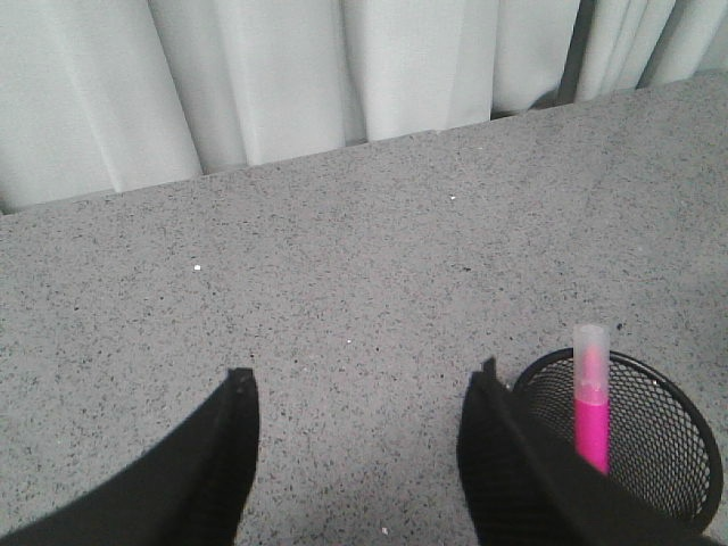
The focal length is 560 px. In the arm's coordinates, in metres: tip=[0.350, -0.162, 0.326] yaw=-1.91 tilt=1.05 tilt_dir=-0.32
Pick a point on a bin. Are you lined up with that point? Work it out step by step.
Bin: at (648, 438)
Spot straight below the gripper: below the image
Offset right in the image ≈ 0.136 m
Offset up in the image ≈ 0.054 m
Image right, in the arm's axes = (cos(yaw), sin(yaw)) = (cos(-1.91), sin(-1.91)) = (-0.333, -0.943)
Image up, in the arm's axes = (-sin(yaw), cos(yaw)) = (0.943, -0.333)
Move = offset right · image right + offset up · image up = 0.136 · (-0.333, -0.943) + 0.054 · (0.943, -0.333) = (0.006, -0.146) m
New position = tip + move = (0.350, -0.162) + (0.006, -0.146) = (0.356, -0.308) m
Distance to move = √(0.006² + (-0.146)²) = 0.146 m
Lined up (within 0.02 m)? 0.146 ≥ 0.02, so no
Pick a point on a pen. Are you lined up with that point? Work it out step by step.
Pen: at (590, 399)
Spot straight below the gripper: below the image
Offset right in the image ≈ 0.088 m
Offset up in the image ≈ 0.046 m
Image right, in the arm's axes = (cos(yaw), sin(yaw)) = (cos(-1.91), sin(-1.91)) = (-0.333, -0.943)
Image up, in the arm's axes = (-sin(yaw), cos(yaw)) = (0.943, -0.333)
Move = offset right · image right + offset up · image up = 0.088 · (-0.333, -0.943) + 0.046 · (0.943, -0.333) = (0.014, -0.098) m
New position = tip + move = (0.350, -0.162) + (0.014, -0.098) = (0.364, -0.260) m
Distance to move = √(0.014² + (-0.098)²) = 0.099 m
Lined up (within 0.02 m)? 0.099 ≥ 0.02, so no
